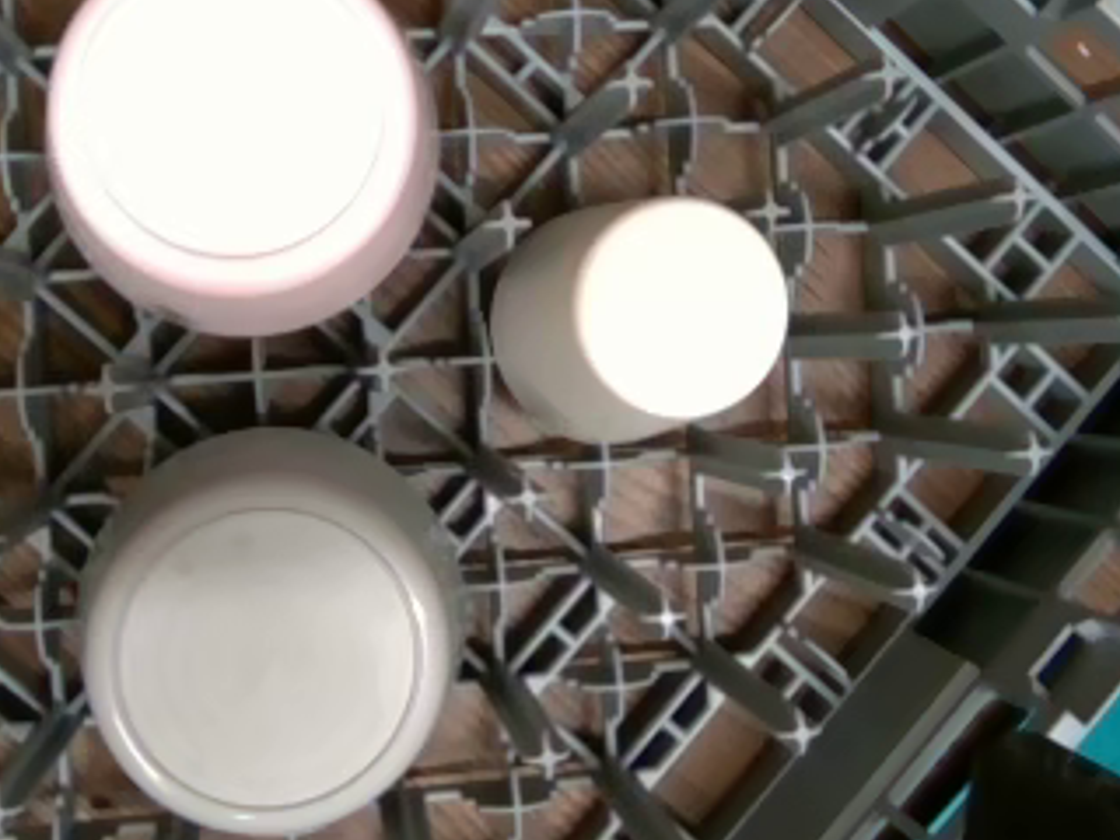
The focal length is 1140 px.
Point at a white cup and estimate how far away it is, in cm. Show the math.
Location: (645, 288)
Edges: (603, 207), (676, 426)
Span in the image = √((676 - 603)² + (426 - 207)²) = 231 px
Actual span ≈ 5.9 cm
Distance = focal length · actual span / span in the image = 1140 · 5.9 / 231 = 29.1 cm
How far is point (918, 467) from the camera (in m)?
0.41
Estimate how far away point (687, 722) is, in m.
0.40
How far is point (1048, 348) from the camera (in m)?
0.42
